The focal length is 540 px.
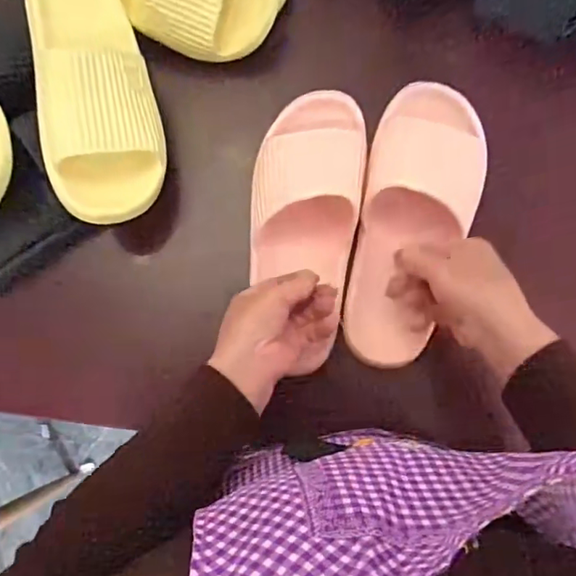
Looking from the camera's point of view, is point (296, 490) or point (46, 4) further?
point (46, 4)

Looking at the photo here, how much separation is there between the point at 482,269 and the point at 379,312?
0.345ft

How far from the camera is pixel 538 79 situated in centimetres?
53.6

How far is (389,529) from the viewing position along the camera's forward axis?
0.741 feet

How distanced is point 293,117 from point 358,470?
36.4cm

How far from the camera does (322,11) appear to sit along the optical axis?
55.5 cm

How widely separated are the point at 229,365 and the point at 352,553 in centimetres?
21.3

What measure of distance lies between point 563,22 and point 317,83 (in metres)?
0.218

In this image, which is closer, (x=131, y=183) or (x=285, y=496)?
(x=285, y=496)

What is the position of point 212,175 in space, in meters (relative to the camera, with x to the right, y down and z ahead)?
(-0.087, -0.127, 0.634)

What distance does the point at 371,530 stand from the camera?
0.221 m

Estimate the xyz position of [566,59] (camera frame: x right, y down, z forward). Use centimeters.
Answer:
(24.3, -19.8, 52.4)

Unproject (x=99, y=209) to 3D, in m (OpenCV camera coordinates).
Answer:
(-0.170, -0.069, 0.485)

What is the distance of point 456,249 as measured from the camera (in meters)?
0.455

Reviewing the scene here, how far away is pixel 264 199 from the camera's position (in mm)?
524

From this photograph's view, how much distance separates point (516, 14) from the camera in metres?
0.521

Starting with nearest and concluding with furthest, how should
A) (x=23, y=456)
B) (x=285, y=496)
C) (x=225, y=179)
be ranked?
1. (x=285, y=496)
2. (x=225, y=179)
3. (x=23, y=456)

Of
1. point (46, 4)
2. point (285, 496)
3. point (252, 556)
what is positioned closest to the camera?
point (252, 556)

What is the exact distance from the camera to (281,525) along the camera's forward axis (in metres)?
0.222

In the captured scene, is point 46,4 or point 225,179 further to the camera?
point 225,179

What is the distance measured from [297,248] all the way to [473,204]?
17.1cm

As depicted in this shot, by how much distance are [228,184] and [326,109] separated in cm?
15.6

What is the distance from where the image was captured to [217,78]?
58.1 centimetres
